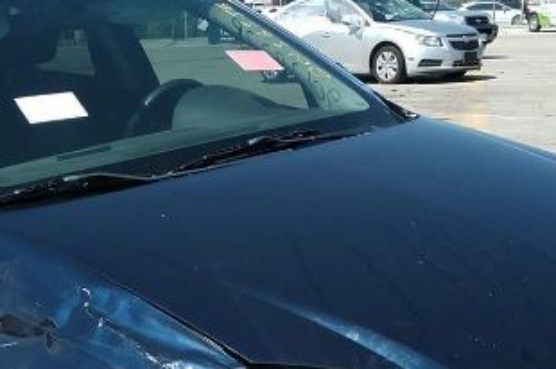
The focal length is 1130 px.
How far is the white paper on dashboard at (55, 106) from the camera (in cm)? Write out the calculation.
Edges: (20, 112), (83, 105)
Physical size ≈ 17.9 cm
Apparent size = √((83 - 20)² + (112 - 105)²) = 63 px
Distance from the camera = focal length × physical size / apparent size = 1130 × 17.9 / 63 = 321.1 cm
